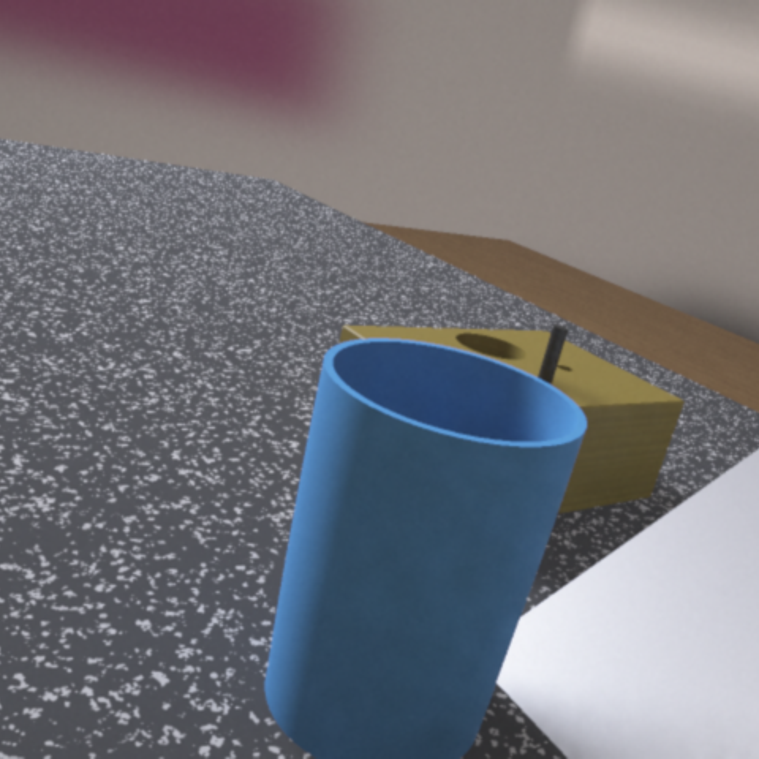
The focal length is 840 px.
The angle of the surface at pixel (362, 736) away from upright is 2 degrees.
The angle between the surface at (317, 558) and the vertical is 2 degrees.
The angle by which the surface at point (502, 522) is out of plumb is 1 degree.
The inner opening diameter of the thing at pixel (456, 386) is 1.8 inches.
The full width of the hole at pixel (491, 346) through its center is 1.0 inches.
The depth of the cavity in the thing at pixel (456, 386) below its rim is 2.6 inches.
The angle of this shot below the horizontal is 19 degrees.
